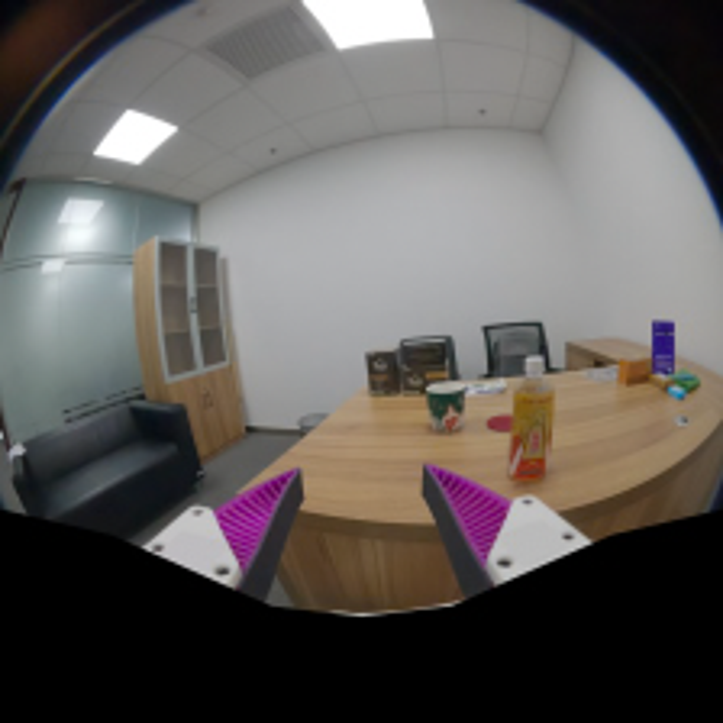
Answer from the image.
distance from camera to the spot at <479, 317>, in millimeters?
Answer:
1937 mm
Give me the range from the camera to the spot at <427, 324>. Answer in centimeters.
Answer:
203.5 cm
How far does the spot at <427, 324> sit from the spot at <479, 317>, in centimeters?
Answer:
39.3 cm
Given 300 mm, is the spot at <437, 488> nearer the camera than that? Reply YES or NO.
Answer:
YES
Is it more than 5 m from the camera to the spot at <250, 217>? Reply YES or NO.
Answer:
NO
